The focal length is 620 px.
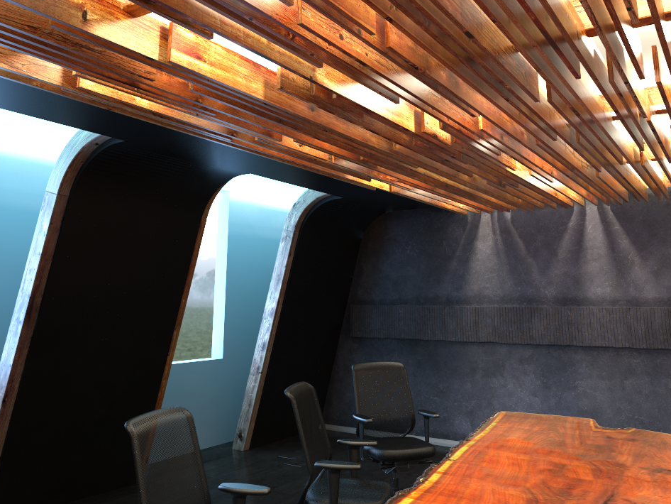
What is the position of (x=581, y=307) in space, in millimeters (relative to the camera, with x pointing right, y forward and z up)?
(2911, 7568, -637)

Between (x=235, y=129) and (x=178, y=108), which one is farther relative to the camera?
(x=235, y=129)

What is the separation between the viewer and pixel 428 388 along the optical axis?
8577mm

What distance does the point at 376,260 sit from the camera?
911cm

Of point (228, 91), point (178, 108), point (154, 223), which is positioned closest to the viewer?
point (228, 91)

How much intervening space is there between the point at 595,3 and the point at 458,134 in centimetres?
187

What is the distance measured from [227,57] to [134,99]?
2.32 feet

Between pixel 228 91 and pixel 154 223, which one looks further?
pixel 154 223

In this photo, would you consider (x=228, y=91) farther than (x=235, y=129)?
No

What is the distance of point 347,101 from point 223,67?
0.77m

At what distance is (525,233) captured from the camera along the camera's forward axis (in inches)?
314

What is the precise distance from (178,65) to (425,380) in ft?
21.5

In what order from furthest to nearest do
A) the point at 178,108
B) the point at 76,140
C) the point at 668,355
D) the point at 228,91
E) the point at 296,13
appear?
the point at 668,355
the point at 76,140
the point at 178,108
the point at 228,91
the point at 296,13

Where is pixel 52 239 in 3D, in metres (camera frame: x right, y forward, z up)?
(-2.34, 5.19, 0.10)

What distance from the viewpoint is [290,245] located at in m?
7.90

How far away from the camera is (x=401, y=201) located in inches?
315

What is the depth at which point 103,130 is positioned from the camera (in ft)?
15.0

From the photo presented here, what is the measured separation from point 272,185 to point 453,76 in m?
6.36

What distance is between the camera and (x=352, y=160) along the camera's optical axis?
4.98 meters

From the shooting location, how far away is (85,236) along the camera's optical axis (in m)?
5.41

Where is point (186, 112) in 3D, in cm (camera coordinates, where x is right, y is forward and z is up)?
(-91, 371, 84)

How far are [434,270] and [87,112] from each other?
5.56 meters

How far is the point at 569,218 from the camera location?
25.2 feet
